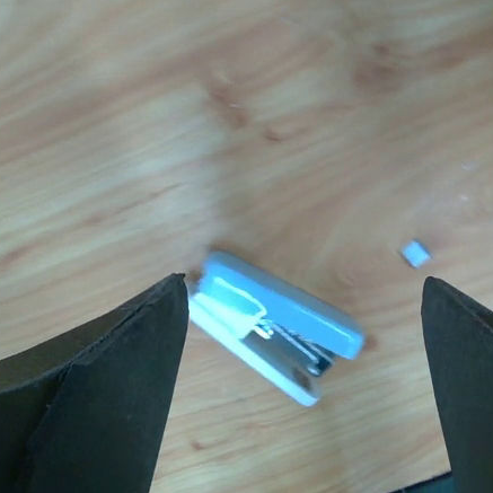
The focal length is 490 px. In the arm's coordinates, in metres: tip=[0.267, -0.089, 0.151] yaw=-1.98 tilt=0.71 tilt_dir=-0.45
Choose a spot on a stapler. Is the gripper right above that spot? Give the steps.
Stapler: at (276, 326)
Spot straight below the gripper: (294, 214)
Gap right in the picture ≈ -0.010 m
Gap up in the picture ≈ -0.062 m
Picture right, in the arm's axes = (cos(yaw), sin(yaw)) = (cos(-1.98), sin(-1.98)) = (-0.398, -0.917)
Picture up, in the arm's axes = (-sin(yaw), cos(yaw)) = (0.917, -0.398)
Move = gap right · picture right + gap up · picture up = -0.010 · (-0.398, -0.917) + (-0.062) · (0.917, -0.398) = (-0.053, 0.034) m
Target = tip + move = (0.267, -0.089) + (-0.053, 0.034) = (0.214, -0.055) m
Length of the move = √((-0.053)² + 0.034²) = 0.063 m
Lined up (within 0.02 m)? 0.063 ≥ 0.02, so no
